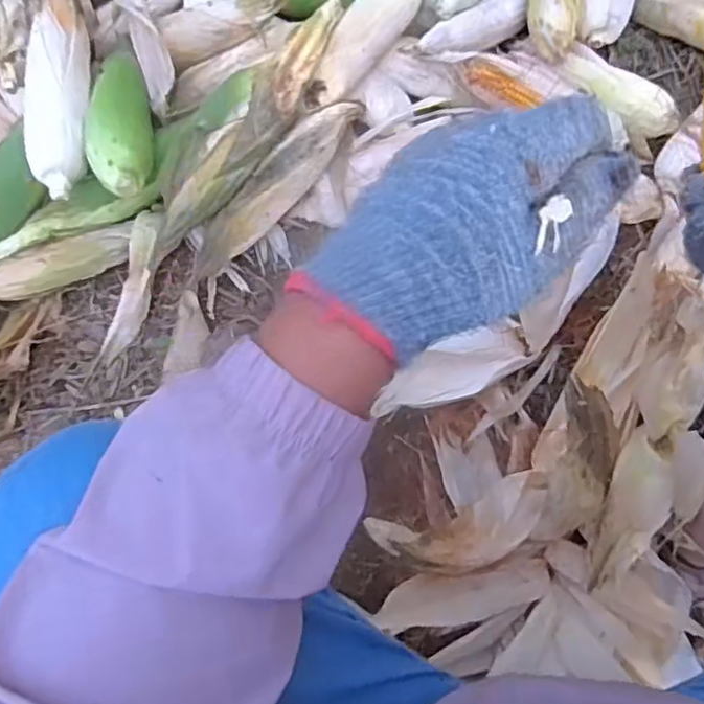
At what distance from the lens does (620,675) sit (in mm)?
647

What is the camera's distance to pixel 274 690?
27.6cm

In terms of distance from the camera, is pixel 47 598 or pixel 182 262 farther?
pixel 182 262

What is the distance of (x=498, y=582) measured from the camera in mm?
685

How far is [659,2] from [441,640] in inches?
32.25

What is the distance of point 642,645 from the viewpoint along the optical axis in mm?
682

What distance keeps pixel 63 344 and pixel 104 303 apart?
6.8 centimetres

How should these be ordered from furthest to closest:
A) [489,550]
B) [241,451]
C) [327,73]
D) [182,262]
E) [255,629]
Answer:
[182,262] > [327,73] > [489,550] > [255,629] > [241,451]

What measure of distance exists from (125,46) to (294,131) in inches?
10.89

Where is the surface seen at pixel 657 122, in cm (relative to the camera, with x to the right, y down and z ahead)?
(38.3, -28.8, 78.5)

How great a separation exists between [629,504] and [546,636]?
0.155 m

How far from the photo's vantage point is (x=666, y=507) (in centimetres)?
66.8

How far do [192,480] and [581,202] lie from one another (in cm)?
18.2

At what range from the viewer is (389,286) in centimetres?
24.2

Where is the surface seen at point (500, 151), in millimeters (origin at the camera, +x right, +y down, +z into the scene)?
(58, -78, 246)

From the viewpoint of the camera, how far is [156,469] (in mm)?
258

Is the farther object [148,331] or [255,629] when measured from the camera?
[148,331]

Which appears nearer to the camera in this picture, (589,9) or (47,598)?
(47,598)

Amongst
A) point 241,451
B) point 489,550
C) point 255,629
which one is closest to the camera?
point 241,451

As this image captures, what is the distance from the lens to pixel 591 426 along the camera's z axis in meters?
0.590

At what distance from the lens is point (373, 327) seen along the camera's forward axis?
240 mm

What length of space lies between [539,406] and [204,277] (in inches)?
16.94

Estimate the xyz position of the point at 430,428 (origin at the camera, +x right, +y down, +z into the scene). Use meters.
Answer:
(0.092, 0.084, 0.758)
